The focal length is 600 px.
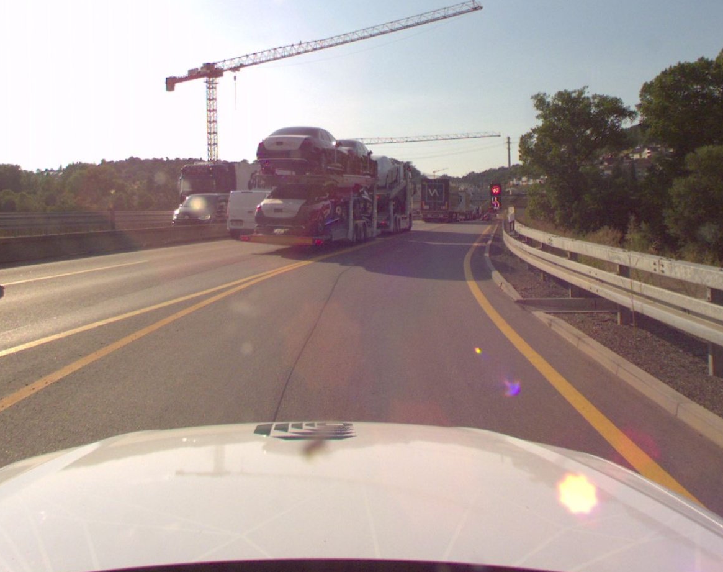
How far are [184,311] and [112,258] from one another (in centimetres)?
881

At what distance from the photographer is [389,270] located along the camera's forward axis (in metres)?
13.4

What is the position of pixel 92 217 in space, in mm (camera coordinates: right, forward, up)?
(-14435, 30409, 3523)

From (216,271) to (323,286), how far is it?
10.6 ft

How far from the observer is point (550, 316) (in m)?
7.72

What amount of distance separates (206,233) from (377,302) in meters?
16.2

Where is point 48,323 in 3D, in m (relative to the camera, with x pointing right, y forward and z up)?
(-3.92, 7.23, -0.47)

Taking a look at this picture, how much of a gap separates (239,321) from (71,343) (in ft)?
6.82

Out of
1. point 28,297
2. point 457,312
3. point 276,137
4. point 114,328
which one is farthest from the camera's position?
point 276,137

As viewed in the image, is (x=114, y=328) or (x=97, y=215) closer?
(x=114, y=328)

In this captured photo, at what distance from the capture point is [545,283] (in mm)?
10620

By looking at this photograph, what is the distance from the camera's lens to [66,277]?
11403mm

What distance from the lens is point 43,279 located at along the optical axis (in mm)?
11099

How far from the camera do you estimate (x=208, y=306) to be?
27.7ft

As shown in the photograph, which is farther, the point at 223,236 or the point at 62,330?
the point at 223,236

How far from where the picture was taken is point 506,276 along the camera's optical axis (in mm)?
11886

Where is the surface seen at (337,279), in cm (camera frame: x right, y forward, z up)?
(-52, 1161, 16)

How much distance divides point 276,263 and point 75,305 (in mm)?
6755

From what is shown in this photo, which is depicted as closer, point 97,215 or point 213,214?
point 213,214

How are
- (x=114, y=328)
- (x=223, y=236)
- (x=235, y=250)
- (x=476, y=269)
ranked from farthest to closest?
(x=223, y=236) > (x=235, y=250) > (x=476, y=269) > (x=114, y=328)

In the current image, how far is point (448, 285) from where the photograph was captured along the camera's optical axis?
36.7 feet

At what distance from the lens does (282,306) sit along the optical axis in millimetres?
8694

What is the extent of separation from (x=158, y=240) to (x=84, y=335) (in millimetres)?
14387
